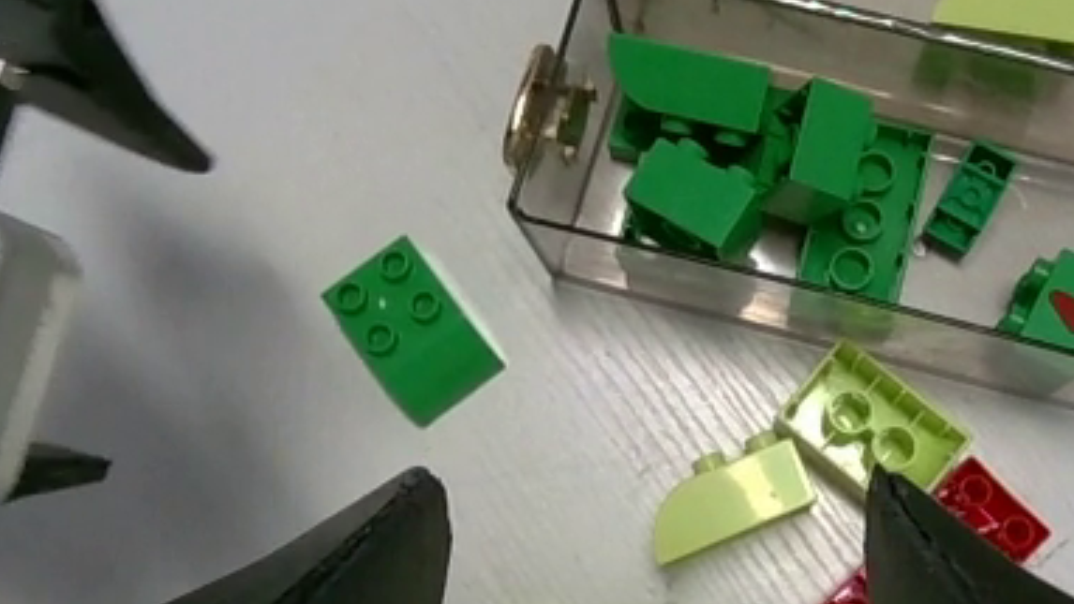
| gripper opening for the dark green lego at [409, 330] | 0.032 m |
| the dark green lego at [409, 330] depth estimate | 0.328 m |
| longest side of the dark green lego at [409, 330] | 0.050 m |
